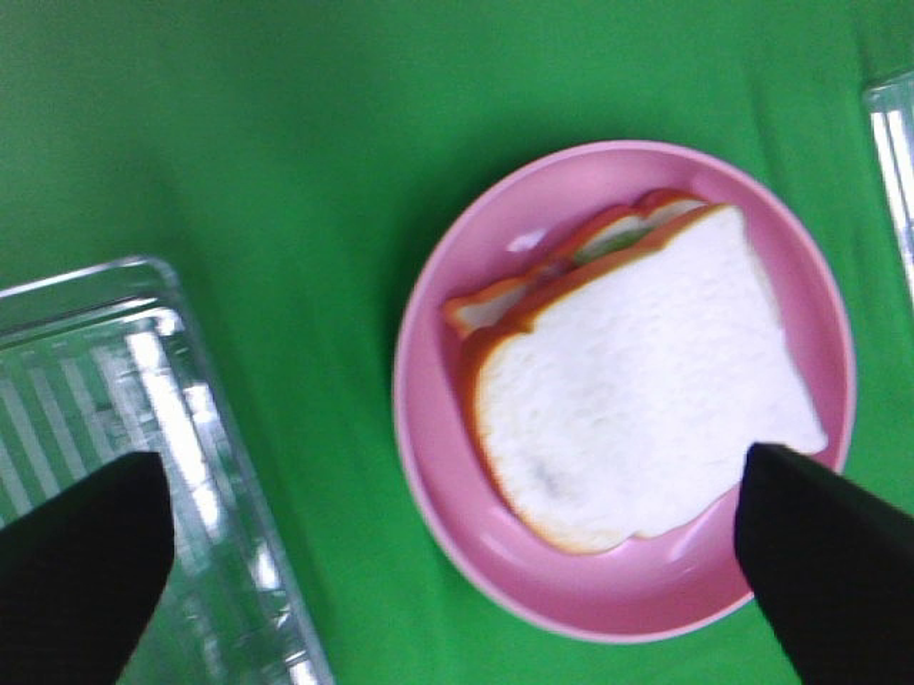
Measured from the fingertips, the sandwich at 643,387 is 18.0 centimeters away.
